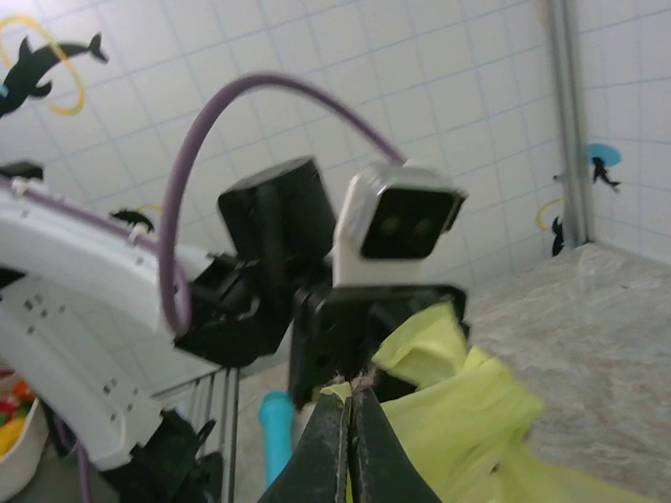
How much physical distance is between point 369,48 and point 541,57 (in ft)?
1.022

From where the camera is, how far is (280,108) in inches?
25.64

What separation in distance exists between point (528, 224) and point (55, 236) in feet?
2.560

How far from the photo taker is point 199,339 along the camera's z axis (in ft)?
0.961

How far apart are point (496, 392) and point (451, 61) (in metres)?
0.656

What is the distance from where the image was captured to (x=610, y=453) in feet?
1.331

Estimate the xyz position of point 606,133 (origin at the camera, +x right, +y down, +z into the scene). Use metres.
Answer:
(0.458, -0.204, 0.697)

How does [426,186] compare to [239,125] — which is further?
[239,125]

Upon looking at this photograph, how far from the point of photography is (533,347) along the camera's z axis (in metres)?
0.573

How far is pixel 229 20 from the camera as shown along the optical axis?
1.966 feet

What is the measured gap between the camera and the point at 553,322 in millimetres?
609

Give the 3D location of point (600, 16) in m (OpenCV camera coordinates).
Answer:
(0.403, -0.365, 0.628)

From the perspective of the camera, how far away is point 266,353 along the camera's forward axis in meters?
0.290

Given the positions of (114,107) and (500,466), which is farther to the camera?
(114,107)

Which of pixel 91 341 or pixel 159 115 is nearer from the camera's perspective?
pixel 91 341

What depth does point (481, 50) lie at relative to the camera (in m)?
0.687

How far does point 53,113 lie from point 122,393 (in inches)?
17.28
